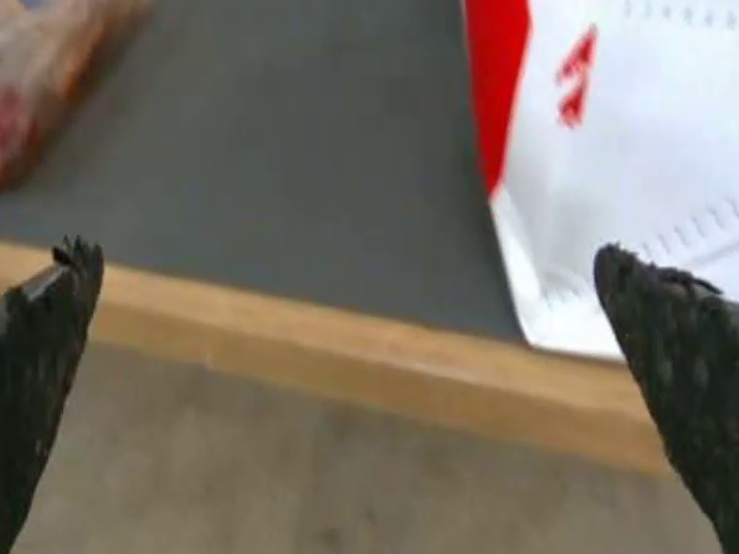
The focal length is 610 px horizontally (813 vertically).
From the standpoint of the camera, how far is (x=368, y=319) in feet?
0.84

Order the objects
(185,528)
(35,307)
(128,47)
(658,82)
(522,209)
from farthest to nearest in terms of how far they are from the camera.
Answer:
(185,528) > (128,47) > (522,209) > (658,82) > (35,307)

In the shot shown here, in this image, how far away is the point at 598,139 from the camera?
0.20m

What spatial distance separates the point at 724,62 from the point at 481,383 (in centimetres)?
11.4

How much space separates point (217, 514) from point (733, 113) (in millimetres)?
955

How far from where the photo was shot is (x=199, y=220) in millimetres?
289

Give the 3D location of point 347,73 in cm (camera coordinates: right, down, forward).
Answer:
(-1.5, -9.2, 36.6)

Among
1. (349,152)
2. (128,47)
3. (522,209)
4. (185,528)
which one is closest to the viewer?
(522,209)

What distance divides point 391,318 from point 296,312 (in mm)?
40

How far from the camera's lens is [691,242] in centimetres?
21.0

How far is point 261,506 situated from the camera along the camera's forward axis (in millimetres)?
1017

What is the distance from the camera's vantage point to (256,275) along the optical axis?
26.8 cm

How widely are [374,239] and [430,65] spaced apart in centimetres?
12.6

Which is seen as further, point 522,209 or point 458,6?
point 458,6

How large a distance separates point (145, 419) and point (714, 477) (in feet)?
3.73

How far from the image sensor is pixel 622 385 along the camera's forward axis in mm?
238

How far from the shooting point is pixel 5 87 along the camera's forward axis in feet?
0.96

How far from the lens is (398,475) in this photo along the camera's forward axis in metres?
1.06

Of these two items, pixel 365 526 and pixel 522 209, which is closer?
pixel 522 209

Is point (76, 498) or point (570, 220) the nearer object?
point (570, 220)

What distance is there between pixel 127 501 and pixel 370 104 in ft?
2.85

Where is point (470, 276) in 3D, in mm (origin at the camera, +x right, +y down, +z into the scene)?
(42, 0, 268)

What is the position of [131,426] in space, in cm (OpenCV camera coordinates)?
(-45.3, 21.3, 110.5)
